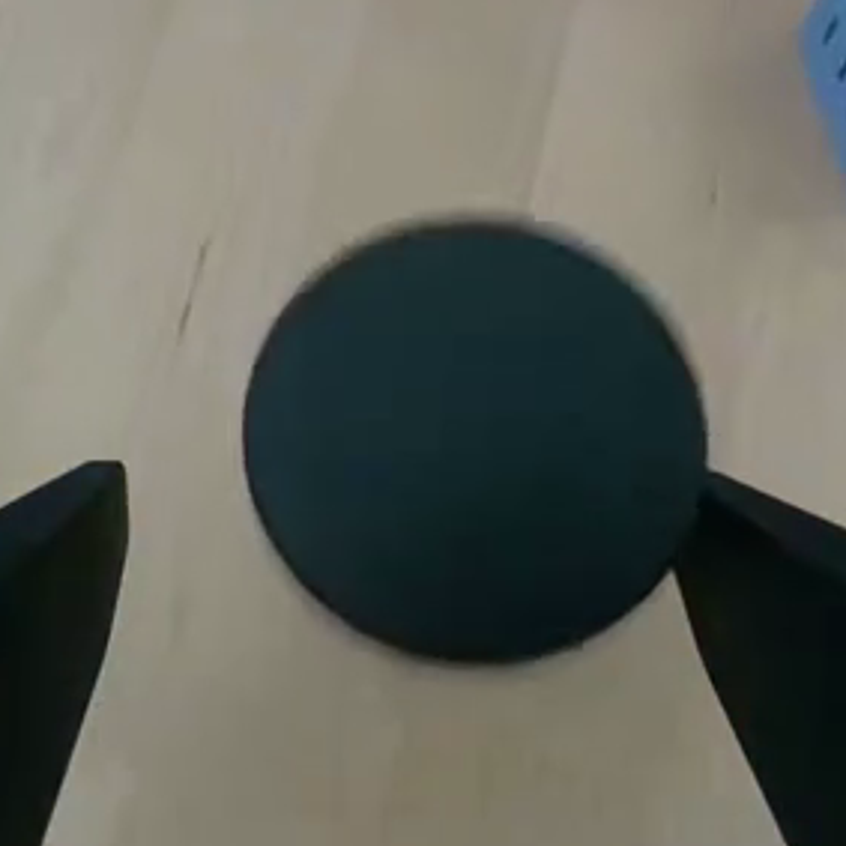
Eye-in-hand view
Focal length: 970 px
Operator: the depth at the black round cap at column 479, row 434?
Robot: Roughly 9.4 cm.
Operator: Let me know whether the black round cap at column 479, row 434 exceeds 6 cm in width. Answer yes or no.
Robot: No.
